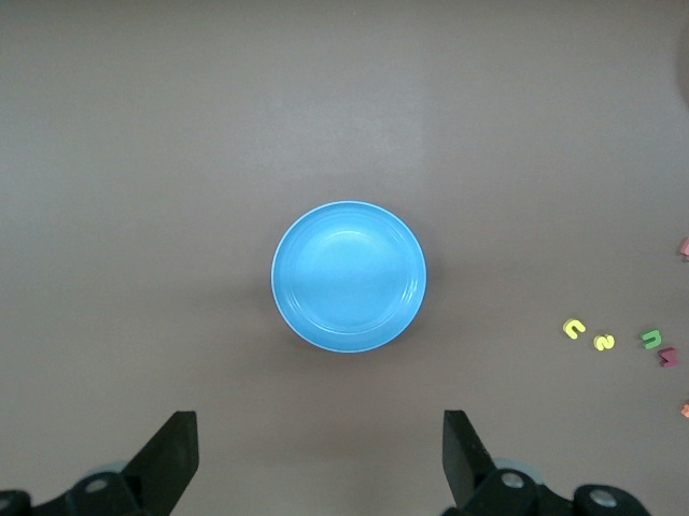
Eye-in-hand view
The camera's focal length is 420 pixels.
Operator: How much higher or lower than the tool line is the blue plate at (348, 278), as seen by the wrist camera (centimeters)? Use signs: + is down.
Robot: -0.7
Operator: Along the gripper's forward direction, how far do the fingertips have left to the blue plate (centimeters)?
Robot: 38.9
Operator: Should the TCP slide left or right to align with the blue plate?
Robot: right
